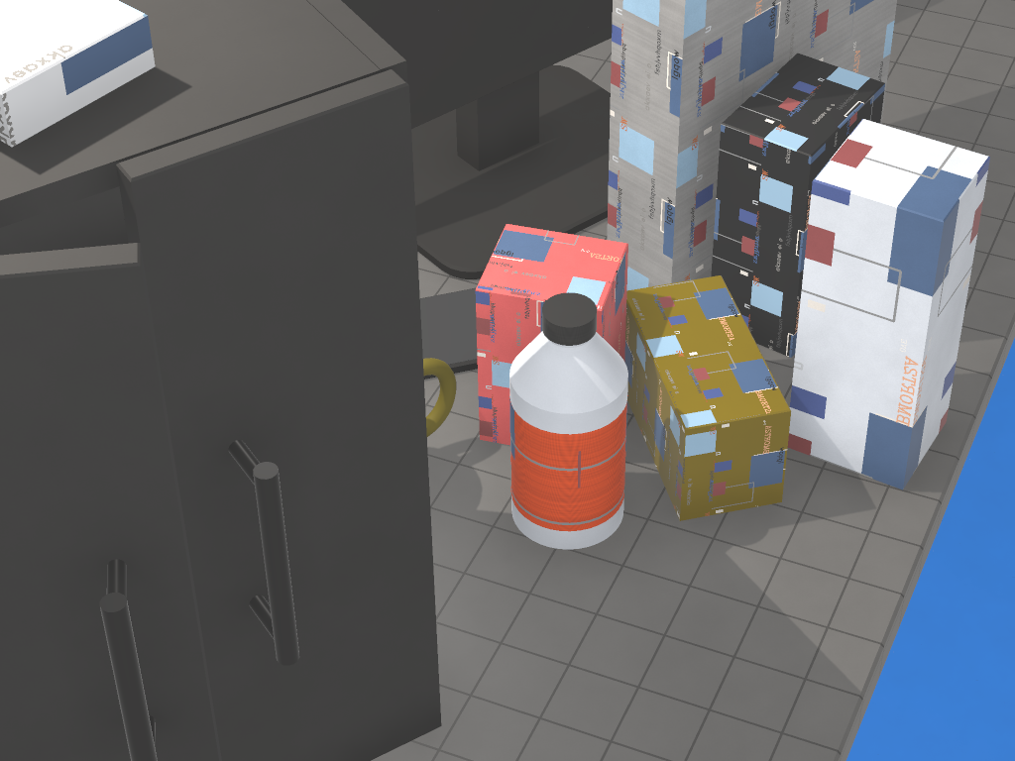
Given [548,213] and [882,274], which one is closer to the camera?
[882,274]

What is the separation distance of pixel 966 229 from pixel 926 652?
3.364 feet

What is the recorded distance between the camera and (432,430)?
4.233 feet

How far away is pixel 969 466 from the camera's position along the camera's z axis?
7.700 ft

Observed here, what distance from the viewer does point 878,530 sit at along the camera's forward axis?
1.253m

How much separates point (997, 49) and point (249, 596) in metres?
0.883

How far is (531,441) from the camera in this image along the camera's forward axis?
3.930 feet

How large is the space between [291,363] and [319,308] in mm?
28

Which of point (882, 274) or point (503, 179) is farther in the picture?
point (503, 179)

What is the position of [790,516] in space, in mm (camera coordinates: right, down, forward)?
(167, 80, 1262)

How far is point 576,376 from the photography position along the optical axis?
1172mm

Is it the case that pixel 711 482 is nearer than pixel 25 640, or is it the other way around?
pixel 25 640

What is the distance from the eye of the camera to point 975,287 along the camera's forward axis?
1421 millimetres

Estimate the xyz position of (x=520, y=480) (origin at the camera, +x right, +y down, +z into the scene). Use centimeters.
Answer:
(0.8, 5.7, 122.8)

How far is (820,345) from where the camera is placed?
1.243 m

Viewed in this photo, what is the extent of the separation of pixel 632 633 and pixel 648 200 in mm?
302

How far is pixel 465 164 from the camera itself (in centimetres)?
151.6
